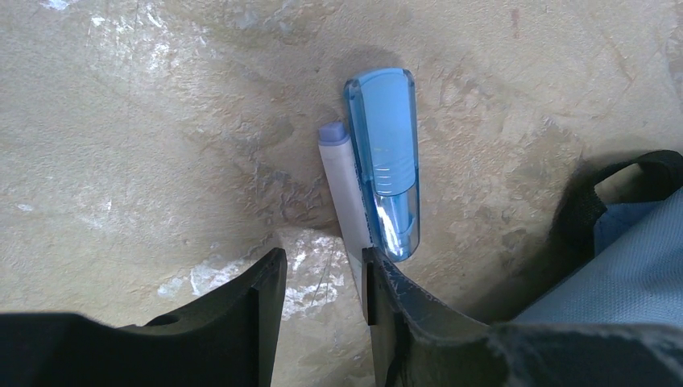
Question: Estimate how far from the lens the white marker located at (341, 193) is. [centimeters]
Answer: 14.2cm.

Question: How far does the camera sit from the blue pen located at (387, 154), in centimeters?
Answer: 13.6cm.

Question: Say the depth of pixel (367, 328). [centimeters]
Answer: 18.3cm.

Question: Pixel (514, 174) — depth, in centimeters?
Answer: 17.3cm.

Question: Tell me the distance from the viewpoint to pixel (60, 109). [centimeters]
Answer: 11.2cm.

